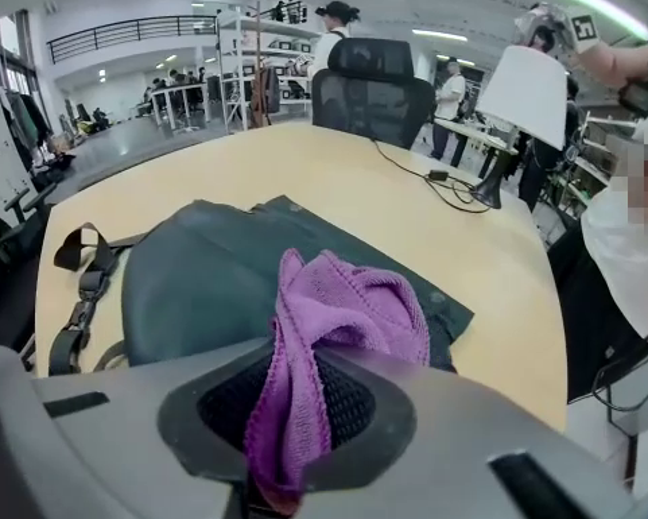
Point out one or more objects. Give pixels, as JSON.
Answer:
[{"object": "backpack", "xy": [193, 281]}, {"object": "cloth", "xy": [344, 308]}]

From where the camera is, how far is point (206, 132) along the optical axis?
8.382 ft

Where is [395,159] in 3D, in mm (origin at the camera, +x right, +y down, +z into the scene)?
(223, -296, 565)

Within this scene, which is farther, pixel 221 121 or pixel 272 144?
pixel 221 121

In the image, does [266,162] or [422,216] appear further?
[266,162]

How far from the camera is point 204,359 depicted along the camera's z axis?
0.239ft

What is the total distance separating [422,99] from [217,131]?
3237 mm

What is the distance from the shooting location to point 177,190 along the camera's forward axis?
342 millimetres

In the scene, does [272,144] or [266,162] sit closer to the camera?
[266,162]

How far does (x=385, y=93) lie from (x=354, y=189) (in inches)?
23.50

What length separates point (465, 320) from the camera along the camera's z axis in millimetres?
200

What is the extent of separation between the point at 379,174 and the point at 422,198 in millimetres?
124

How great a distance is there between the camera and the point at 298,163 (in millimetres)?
469

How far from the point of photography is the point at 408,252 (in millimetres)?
286

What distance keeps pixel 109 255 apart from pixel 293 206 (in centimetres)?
27.9

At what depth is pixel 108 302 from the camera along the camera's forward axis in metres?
0.159

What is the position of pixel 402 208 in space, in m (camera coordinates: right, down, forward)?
(0.148, -0.094, 0.369)

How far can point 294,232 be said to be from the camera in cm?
25.3
